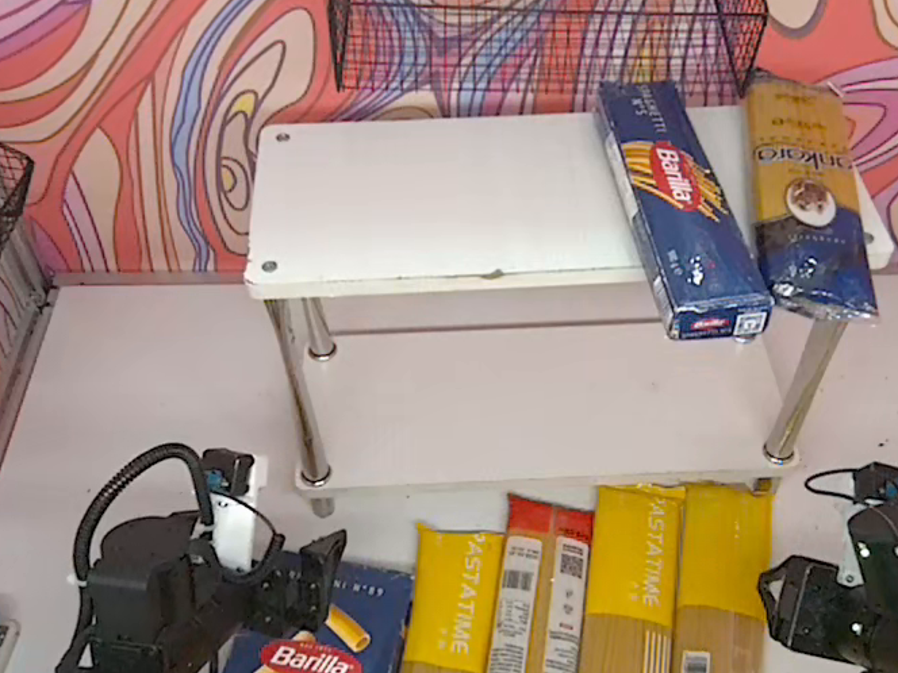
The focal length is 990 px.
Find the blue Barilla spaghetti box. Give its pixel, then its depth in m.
(699, 258), 0.750 m
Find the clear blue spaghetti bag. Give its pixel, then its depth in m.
(812, 237), 0.737 m
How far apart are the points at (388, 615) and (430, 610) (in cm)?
5.2
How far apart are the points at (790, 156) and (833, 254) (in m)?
0.118
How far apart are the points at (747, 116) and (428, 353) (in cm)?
41.5
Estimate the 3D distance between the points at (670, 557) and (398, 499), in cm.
28.1
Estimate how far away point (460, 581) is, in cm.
93.8
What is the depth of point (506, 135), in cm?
86.5
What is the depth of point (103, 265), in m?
1.259
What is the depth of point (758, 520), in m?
0.997
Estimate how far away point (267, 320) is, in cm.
78.4
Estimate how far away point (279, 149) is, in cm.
85.5
